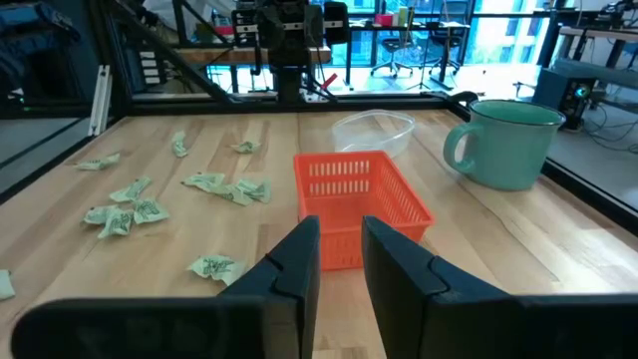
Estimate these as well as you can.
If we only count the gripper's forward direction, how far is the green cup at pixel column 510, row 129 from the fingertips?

Close to 28.5 centimetres.

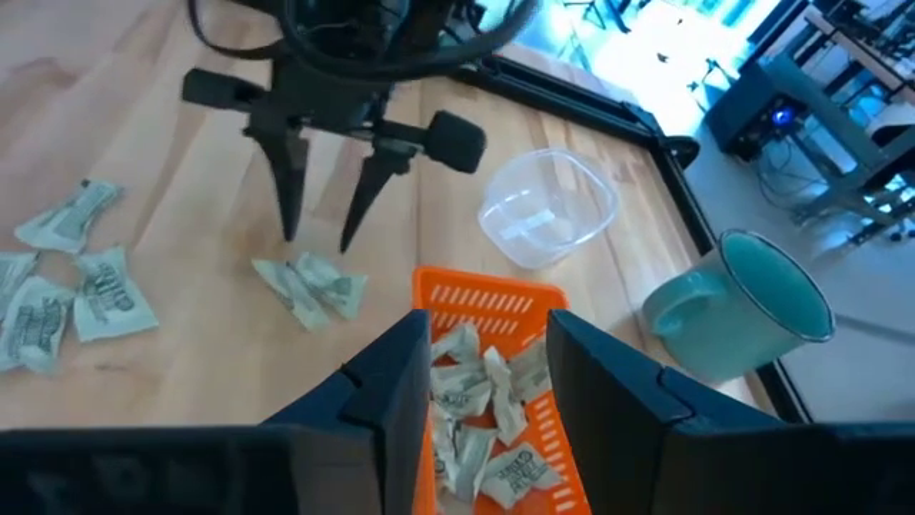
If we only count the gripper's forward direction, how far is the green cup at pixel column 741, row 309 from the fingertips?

Close to 22.2 centimetres.

